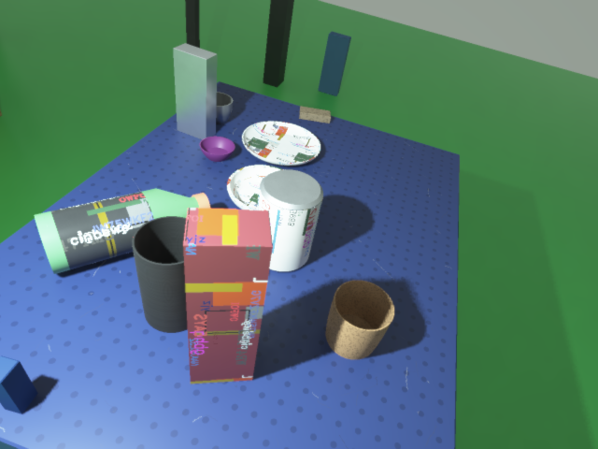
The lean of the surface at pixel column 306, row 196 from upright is 90 degrees.
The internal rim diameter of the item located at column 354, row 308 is 62 mm.
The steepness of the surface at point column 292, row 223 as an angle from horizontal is 90 degrees.
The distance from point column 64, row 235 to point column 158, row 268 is 138 mm.
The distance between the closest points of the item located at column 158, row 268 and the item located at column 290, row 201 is 82 mm.
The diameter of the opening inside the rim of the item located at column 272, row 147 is 135 mm.
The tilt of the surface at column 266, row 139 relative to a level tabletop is 0 degrees.
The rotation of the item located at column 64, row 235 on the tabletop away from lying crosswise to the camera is 33 degrees.
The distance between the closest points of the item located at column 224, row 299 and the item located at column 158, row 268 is 23 mm.
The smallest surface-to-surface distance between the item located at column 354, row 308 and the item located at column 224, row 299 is 80 mm.
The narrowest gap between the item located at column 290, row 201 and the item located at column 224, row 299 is 106 mm.
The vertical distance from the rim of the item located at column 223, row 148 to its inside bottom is 16 mm.
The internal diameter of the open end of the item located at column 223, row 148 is 53 mm.
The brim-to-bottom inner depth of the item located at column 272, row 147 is 14 mm.
